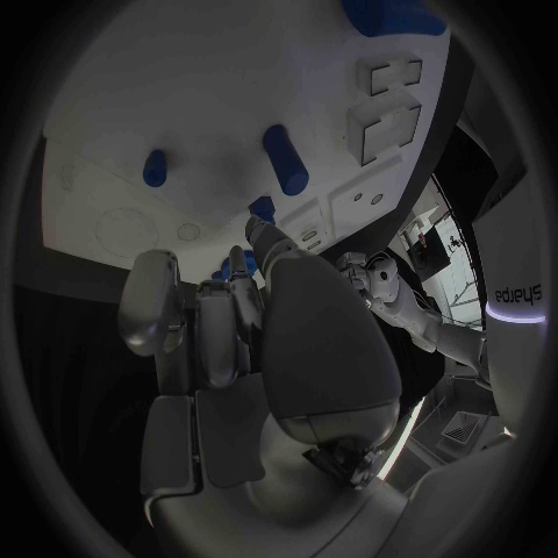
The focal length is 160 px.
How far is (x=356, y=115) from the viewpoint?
0.09 m

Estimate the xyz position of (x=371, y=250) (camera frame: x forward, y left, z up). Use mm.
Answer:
(517, -361, 83)

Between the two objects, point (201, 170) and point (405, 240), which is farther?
point (405, 240)

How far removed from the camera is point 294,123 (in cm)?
8.1

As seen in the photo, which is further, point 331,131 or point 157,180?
point 331,131

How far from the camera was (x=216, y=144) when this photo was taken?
7.6 cm

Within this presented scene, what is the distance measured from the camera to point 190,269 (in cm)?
19.6

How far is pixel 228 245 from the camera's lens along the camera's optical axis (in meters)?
0.19

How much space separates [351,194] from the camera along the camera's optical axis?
0.18 m

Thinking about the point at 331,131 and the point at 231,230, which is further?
the point at 231,230

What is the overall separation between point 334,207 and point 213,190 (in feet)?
0.50

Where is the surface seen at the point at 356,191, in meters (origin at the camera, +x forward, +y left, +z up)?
(0.172, -0.104, 0.089)

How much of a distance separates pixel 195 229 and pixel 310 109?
13.4 cm

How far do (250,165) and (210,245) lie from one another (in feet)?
0.34

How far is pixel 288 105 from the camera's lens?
2.75 inches

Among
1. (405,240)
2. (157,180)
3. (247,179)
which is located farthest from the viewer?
(405,240)

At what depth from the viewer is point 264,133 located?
0.08m

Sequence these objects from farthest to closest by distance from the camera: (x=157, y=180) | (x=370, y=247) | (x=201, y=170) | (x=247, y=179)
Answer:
(x=370, y=247)
(x=247, y=179)
(x=201, y=170)
(x=157, y=180)

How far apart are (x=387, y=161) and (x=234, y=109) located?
18.9cm

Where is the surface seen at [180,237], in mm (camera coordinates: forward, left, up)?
(143, 97, 34)

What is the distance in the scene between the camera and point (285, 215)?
0.603 feet

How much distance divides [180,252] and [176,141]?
119 millimetres

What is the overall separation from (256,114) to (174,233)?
0.382 ft
